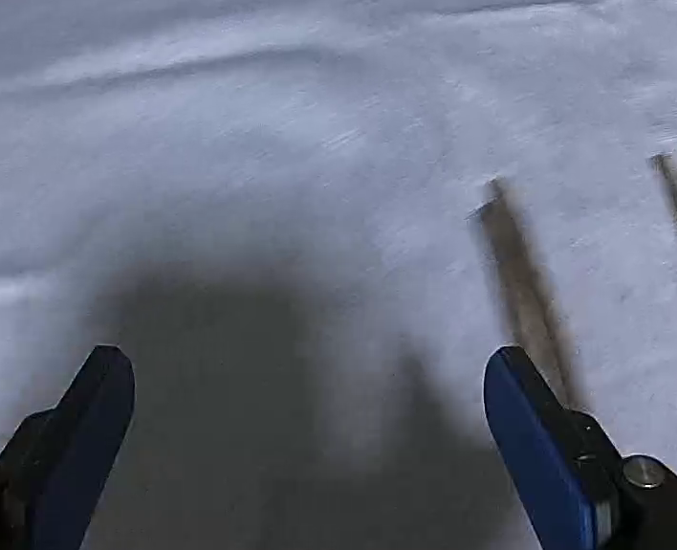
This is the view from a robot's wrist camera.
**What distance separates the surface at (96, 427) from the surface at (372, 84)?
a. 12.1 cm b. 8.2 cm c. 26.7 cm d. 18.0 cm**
d.

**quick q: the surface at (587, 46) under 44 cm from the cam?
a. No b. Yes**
b.

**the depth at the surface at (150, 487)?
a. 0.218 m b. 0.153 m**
b.

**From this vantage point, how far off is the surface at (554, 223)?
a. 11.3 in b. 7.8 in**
b.

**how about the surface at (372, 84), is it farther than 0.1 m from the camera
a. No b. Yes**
b.

